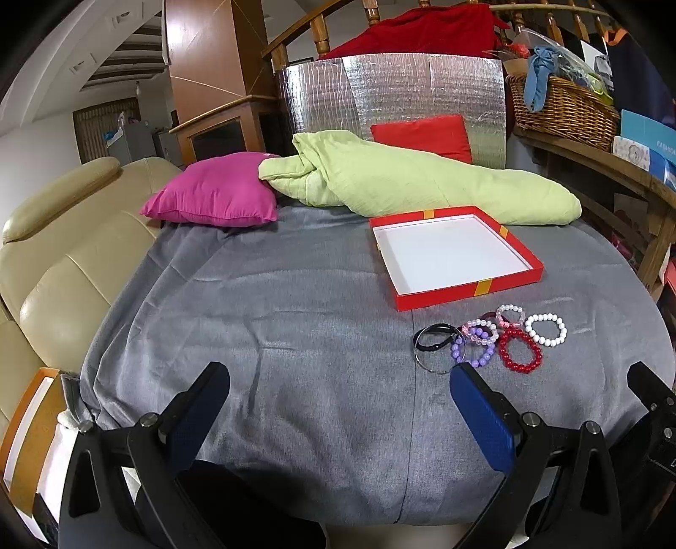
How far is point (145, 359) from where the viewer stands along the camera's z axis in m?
0.35

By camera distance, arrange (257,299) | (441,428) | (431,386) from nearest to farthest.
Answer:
(441,428) < (431,386) < (257,299)

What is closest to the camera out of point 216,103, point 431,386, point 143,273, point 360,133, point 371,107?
point 431,386

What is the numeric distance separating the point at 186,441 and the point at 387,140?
116.0 cm

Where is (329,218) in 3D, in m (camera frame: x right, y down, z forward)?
(-0.021, -0.188, 0.661)

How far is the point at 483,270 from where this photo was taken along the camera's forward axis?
1.271ft

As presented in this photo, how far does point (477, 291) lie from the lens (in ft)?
1.13

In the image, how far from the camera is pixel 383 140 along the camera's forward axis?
3.178ft

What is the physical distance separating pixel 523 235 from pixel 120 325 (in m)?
0.95

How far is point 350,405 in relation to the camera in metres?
0.26

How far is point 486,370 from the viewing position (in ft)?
0.84

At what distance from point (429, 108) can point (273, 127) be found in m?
0.69

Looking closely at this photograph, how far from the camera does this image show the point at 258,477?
21.0cm

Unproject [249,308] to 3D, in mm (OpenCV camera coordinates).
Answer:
(-146, 32, 416)

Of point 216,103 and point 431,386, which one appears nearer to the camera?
point 431,386

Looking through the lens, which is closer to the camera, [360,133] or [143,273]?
[143,273]

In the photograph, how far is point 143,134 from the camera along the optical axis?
268.3cm

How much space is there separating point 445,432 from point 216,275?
521 mm

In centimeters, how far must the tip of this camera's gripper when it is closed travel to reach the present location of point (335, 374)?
17.7

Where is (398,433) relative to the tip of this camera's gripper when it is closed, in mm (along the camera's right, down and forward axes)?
(63, 111, 100)

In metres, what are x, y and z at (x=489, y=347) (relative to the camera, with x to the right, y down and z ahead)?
(0.185, 0.070, 0.270)

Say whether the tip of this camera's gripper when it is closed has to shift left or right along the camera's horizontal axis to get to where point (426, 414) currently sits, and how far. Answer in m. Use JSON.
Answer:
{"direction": "right", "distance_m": 0.094}

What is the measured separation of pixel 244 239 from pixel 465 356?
607mm

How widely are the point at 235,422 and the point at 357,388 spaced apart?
0.493 ft

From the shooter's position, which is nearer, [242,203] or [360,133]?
[242,203]

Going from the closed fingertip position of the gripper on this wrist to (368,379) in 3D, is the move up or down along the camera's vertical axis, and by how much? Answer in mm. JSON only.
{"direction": "down", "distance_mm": 68}

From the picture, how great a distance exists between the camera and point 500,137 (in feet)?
2.76
